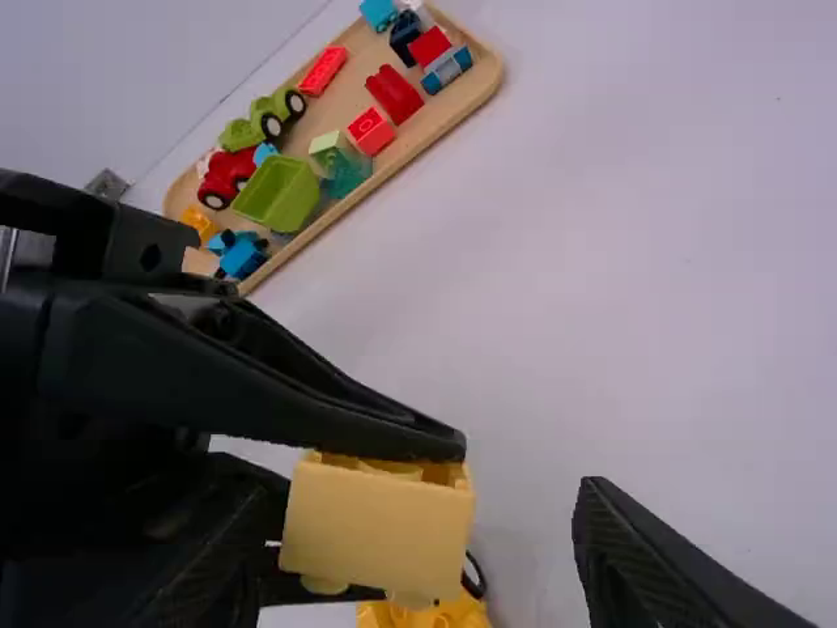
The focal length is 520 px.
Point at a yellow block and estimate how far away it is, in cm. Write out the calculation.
Location: (377, 527)
Edge pixels: (287, 512), (468, 539)
Size in pixels = √((468 − 287)² + (539 − 512)²) = 183 px
Real size ≈ 3.2 cm
Depth = focal length × real size ÷ size in pixels = 520 × 3.2 ÷ 183 = 9.1 cm
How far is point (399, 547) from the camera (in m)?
0.091
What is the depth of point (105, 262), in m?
0.116
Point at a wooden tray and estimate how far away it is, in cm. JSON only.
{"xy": [487, 80], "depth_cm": 43.0}
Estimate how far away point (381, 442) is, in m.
0.100
